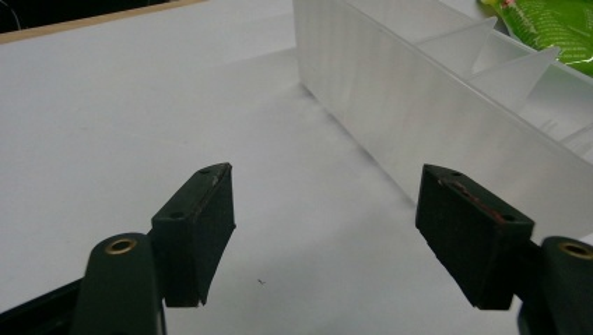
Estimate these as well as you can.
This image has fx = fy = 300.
Question: please estimate depth for the spot at pixel <325, 74>
[a] 10 cm
[b] 22 cm
Answer: [b]

Question: Tell me the distance between the camera and the spot at pixel <340, 250>.
[a] 27 cm
[b] 17 cm
Answer: [b]

Question: I want to know how far the spot at pixel <290, 136> is from the camera.
[a] 5 cm
[b] 11 cm
[c] 23 cm
Answer: [c]

Question: What is the depth value of the spot at pixel <175, 130>?
[a] 65 cm
[b] 39 cm
[c] 14 cm
[d] 23 cm
Answer: [d]

Question: In this picture, how far from the camera is the spot at pixel <196, 208>?
[a] 7 cm
[b] 4 cm
Answer: [a]

Question: please estimate depth for the spot at pixel <367, 71>
[a] 18 cm
[b] 37 cm
Answer: [a]

Question: Based on this photo, what's the distance between the spot at pixel <175, 130> and the spot at pixel <340, 250>?
[a] 15 cm
[b] 10 cm
Answer: [a]

